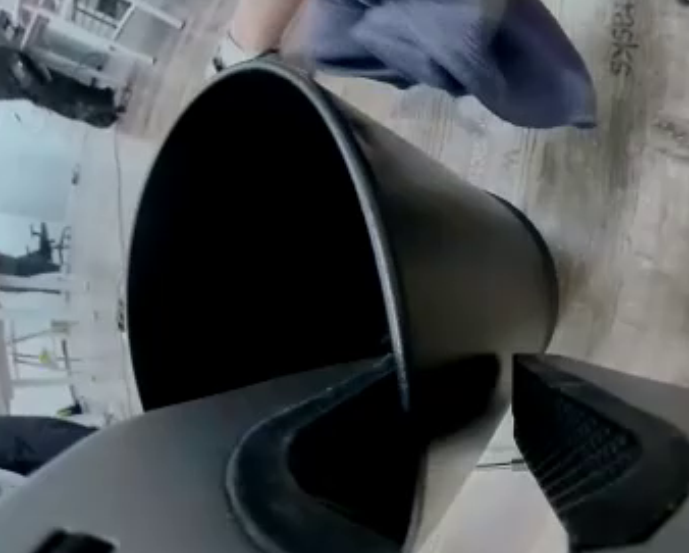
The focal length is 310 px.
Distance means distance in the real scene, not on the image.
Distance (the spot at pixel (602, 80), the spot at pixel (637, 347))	10.5 inches.
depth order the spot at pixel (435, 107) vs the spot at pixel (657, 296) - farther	The spot at pixel (435, 107).
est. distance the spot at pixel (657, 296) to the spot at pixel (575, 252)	3.4 inches.
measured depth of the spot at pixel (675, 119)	5.5 inches.
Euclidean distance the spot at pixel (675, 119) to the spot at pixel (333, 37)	11.9 inches.
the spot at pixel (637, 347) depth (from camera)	7.4 inches.
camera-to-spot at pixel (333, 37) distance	3.7 inches.
